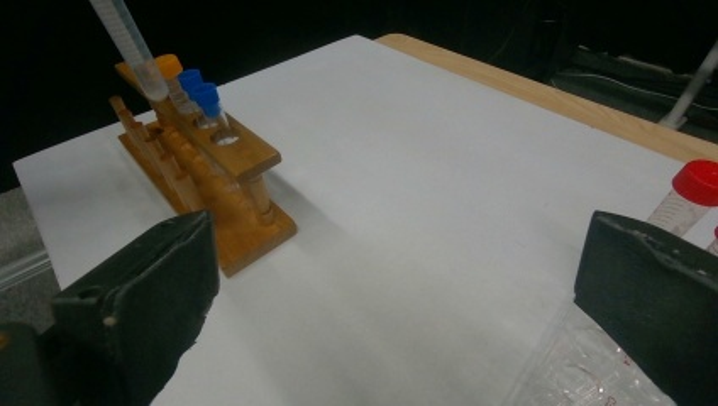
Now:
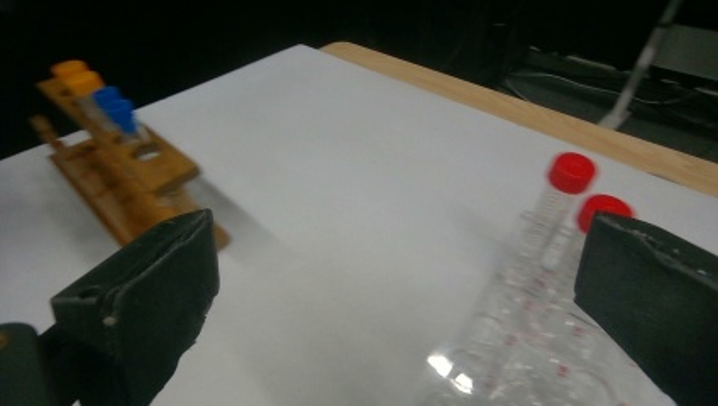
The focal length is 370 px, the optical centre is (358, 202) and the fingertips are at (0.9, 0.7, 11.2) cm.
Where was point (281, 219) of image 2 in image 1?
[348, 211]
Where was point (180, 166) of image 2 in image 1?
[261, 153]
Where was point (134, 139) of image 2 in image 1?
[214, 123]
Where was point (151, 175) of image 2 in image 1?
[232, 160]
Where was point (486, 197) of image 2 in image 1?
[561, 201]
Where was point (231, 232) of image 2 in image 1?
[297, 222]
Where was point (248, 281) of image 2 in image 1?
[316, 273]
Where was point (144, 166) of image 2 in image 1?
[224, 151]
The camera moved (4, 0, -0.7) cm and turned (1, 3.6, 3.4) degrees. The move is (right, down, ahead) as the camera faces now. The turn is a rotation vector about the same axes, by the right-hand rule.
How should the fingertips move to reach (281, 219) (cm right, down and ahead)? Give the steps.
In image 1: (348, 211)
Lens distortion: small
Corrected for the turn = (348, 211) rotated by (-1, -3.6, -3.4) degrees = (325, 219)
Disparity in x = 325 − 281 = 44 px
Pixels from centre = 325 − 358 = -33 px
Depth = (focal length × move right − pixels from centre × move ahead) ÷ disparity = (370 × 4 − (-33) × (-0.7)) ÷ 44 = (1480 − 23.1) ÷ 44 = 1456.9 ÷ 44 = 33.1 cm
Right of the camera = (x − centre x) × depth ÷ focal length = (281 − 358) × 33.1 ÷ 370 = -6.9 cm
Down from the camera = (y − centre y) × depth ÷ focal length = (219 − 202) × 33.1 ÷ 370 = 1.5 cm
From the fingertips = (right, down, depth) − fingertips = (-6.9, 1.5, 33.1) − (0.9, 0.7, 11.2) = (-7.8, 0.8, 21.9) cm
Between the fingers? no
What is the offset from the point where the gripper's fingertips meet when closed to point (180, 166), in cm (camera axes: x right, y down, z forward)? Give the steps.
In image 1: (261, 153)
Lens distortion: small
Corrected for the turn = (261, 153) rotated by (-1, -3.6, -3.4) degrees = (233, 165)
Disparity in x = 233 − 180 = 53 px
Pixels from centre = 233 − 358 = -125 px
Depth = (focal length × move right − pixels from centre × move ahead) ÷ disparity = (370 × 4 − (-125) × (-0.7)) ÷ 53 = (1480 − 87.5) ÷ 53 = 1392.5 ÷ 53 = 26.3 cm
Right of the camera = (x − centre x) × depth ÷ focal length = (180 − 358) × 26.3 ÷ 370 = -12.7 cm
Down from the camera = (y − centre y) × depth ÷ focal length = (166 − 202) × 26.3 ÷ 370 = -2.6 cm
From the fingertips = (right, down, depth) − fingertips = (-12.7, -2.6, 26.3) − (0.9, 0.7, 11.2) = (-13.6, -3.3, 15.1) cm
Between the fingers? no
